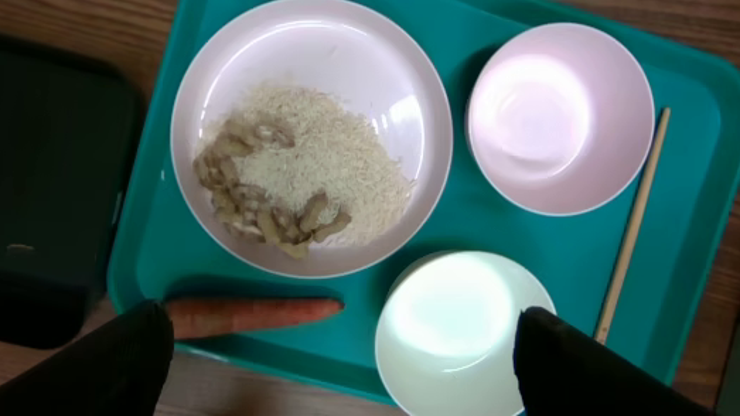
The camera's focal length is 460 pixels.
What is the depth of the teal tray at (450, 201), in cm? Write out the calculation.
Actual span ≈ 40.9 cm
Edges: (150, 106), (703, 281)
Span in the image = √((703 − 150)² + (281 − 106)²) = 580 px
Depth = focal length × actual span / span in the image = 460 × 40.9 / 580 = 32.4 cm
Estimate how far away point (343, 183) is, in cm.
31.5
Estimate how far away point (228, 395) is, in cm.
33.4
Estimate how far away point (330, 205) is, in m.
0.311
